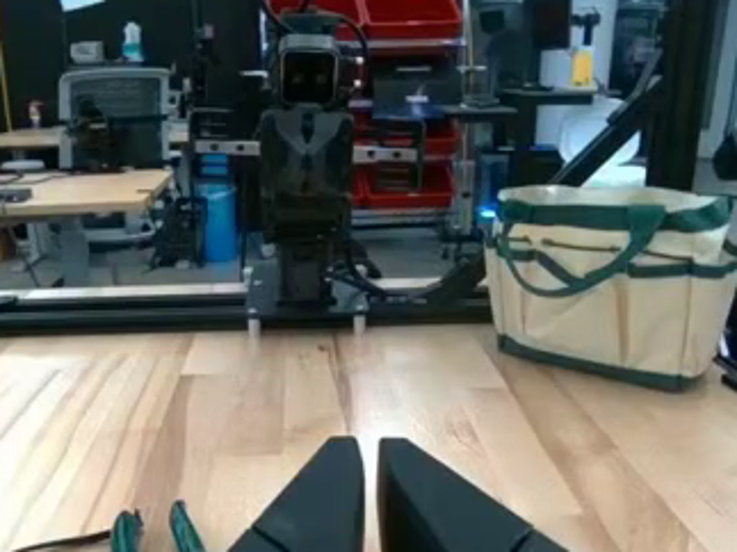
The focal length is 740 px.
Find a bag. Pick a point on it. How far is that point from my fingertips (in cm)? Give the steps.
Where the fingertips would meet: pixel (373, 478), depth ≈ 11.0 cm
Bag: pixel (614, 261), depth ≈ 56.6 cm
Ahead = object depth − fingertip depth = 56.6 − 11.0 = 45.6 cm
Right of the fingertips ≈ 22.8 cm
Down from the fingertips ≈ -8.7 cm
Total distance = √(ahead² + right² + down²) = √(45.6² + 22.8² + (-8.7)²) = 51.7 cm
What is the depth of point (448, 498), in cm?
8.2
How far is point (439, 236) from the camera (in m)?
4.81
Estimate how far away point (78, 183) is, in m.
2.36
